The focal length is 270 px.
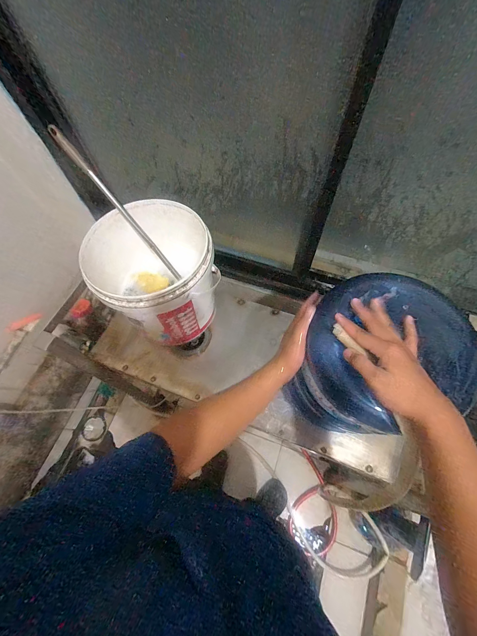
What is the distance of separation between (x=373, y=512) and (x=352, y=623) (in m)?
0.387

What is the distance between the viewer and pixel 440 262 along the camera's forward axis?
649 mm

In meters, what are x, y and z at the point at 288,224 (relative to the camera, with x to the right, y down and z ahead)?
(0.132, -0.245, 0.706)

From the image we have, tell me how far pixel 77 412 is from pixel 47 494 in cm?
118.7

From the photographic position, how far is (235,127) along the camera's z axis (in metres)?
0.533

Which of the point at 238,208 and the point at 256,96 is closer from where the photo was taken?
the point at 256,96

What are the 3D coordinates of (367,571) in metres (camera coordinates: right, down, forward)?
(0.513, 1.009, 1.074)

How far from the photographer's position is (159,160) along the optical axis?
67.5cm

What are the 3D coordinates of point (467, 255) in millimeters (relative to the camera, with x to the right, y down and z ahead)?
(527, -144, 621)

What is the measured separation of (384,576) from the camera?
1.043 m

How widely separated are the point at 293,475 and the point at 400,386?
1137mm

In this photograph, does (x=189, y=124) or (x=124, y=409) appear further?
(x=124, y=409)

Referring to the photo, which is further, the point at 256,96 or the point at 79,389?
the point at 79,389

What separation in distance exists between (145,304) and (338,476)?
3.851ft

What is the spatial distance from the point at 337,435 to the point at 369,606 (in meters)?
0.896

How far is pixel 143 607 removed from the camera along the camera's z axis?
0.360m

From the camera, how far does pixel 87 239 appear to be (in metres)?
0.638

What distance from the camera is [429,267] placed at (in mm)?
663

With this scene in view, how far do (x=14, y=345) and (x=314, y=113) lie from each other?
1.083 metres

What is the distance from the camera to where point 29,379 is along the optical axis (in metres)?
1.020

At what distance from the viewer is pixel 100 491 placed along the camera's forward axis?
343 mm

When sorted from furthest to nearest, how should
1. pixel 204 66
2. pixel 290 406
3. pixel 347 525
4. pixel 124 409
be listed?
1. pixel 124 409
2. pixel 347 525
3. pixel 290 406
4. pixel 204 66

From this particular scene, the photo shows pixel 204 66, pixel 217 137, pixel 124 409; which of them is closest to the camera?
pixel 204 66
